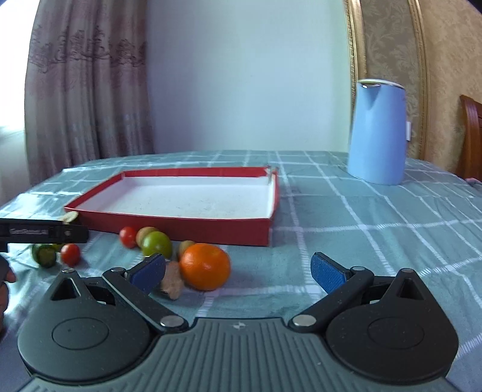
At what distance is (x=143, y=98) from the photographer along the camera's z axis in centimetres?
128.8

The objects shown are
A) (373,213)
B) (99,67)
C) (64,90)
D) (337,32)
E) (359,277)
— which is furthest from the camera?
(99,67)

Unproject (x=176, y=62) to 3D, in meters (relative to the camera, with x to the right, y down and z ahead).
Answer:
(-0.375, -0.839, 1.155)

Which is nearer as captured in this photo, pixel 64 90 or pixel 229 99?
pixel 64 90

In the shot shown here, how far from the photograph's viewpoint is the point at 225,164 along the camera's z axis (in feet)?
1.875

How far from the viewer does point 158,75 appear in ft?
4.016

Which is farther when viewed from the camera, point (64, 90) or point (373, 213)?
point (64, 90)

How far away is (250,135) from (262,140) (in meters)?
0.075

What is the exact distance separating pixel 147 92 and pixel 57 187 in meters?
1.056

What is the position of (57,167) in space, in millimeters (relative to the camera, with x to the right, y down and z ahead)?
(-902, -167, 846)

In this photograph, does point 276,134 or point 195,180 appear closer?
point 195,180

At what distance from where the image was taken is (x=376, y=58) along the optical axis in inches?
28.43

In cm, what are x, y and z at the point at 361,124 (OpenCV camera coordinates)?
(27.6, -17.1, 43.4)

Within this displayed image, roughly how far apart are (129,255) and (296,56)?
1.136 metres

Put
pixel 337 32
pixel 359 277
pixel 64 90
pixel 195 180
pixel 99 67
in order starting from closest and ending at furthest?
1. pixel 359 277
2. pixel 195 180
3. pixel 64 90
4. pixel 337 32
5. pixel 99 67

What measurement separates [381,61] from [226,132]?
909 mm

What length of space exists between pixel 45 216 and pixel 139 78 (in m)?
1.257

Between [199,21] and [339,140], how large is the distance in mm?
1051

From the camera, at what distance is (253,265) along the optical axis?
218mm

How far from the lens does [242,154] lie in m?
0.668

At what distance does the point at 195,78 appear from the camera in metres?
1.162

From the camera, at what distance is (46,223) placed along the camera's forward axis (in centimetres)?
13.8

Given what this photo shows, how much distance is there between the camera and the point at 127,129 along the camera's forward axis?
4.069 feet
